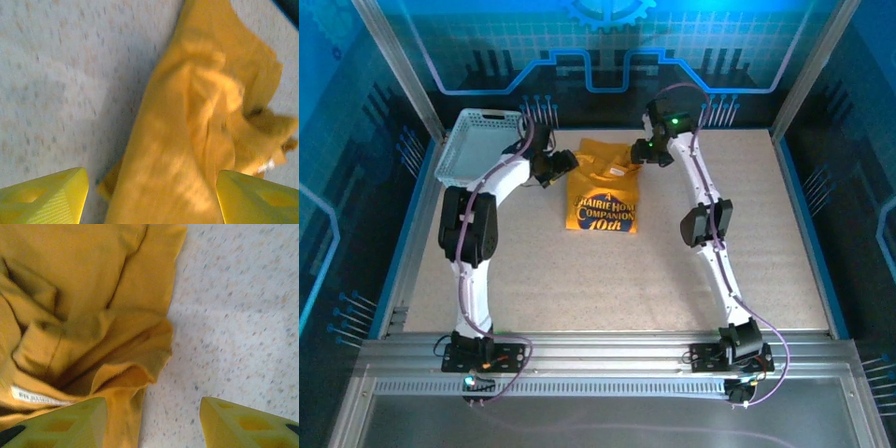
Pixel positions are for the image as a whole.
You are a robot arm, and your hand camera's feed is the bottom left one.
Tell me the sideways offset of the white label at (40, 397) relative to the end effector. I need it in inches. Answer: The horizontal offset in the image from the tool tip to the white label at (40, 397) is 3.1 in to the left.
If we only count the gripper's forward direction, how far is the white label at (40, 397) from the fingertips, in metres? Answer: The forward distance from the fingertips along the gripper's pointing direction to the white label at (40, 397) is 0.027 m.
